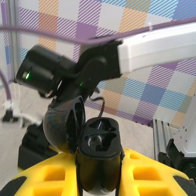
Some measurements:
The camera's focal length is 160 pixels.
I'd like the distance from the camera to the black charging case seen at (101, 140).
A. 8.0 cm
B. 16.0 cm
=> A
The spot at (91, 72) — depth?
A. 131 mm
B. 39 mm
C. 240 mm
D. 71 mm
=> C
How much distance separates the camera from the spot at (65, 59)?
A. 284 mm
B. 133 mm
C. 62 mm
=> A
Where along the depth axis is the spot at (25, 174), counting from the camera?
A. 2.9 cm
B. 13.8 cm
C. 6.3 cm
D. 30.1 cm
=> C
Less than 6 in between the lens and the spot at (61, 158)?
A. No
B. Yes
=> B
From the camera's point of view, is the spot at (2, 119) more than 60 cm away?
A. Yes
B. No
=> B
